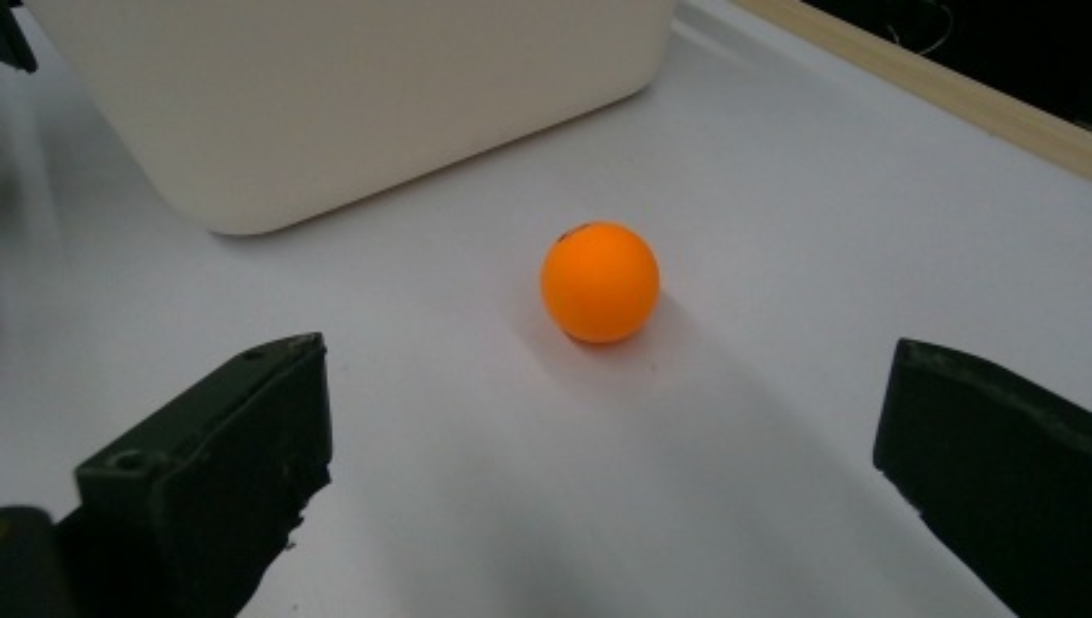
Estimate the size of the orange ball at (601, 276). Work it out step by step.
Real span ≈ 3.9 cm
Edges: (601, 222), (601, 343)
Span in pixels = 343 - 222 = 121 px
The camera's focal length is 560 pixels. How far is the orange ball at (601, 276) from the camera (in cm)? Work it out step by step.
Depth = focal length × real span / span in pixels = 560 × 3.9 / 121 = 18.0 cm
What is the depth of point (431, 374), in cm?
18.8
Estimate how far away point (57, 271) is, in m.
0.214
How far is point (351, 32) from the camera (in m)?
0.184
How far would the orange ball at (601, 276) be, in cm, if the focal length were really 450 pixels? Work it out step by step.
Depth = focal length × real span / span in pixels = 450 × 3.9 / 121 = 14.5 cm
